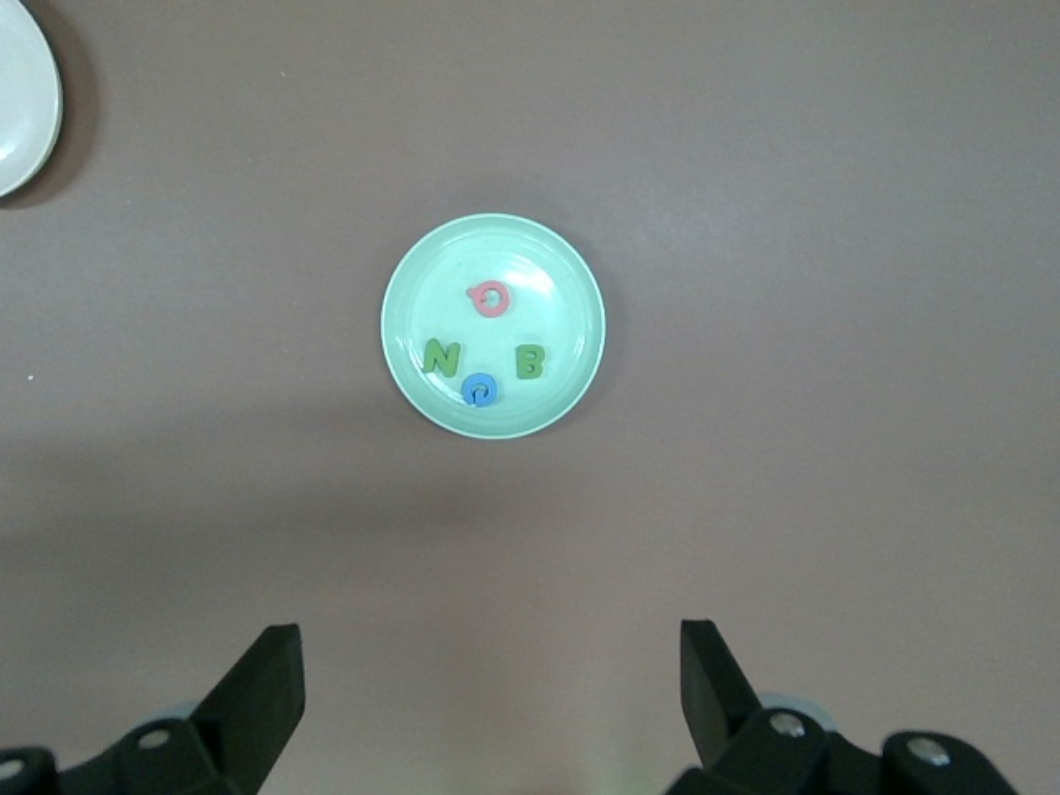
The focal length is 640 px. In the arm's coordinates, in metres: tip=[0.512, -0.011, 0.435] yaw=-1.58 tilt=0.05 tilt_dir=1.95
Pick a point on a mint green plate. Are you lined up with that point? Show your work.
Mint green plate: at (565, 300)
Spot straight below the gripper: (540, 401)
Error right in the picture ≈ 0.024 m
Error up in the picture ≈ 0.091 m
Picture right, in the arm's axes = (cos(yaw), sin(yaw)) = (cos(-1.58), sin(-1.58)) = (-0.009, -1.000)
Picture up, in the arm's axes = (-sin(yaw), cos(yaw)) = (1.000, -0.009)
Move = error right × picture right + error up × picture up = 0.024 × (-0.009, -1.000) + 0.091 × (1.000, -0.009) = (0.091, -0.025) m
New position = tip + move = (0.512, -0.011) + (0.091, -0.025) = (0.603, -0.036) m
Distance to move = √(0.091² + (-0.025)²) = 0.094 m
Lined up (within 0.02 m)? 0.094 ≥ 0.02, so no
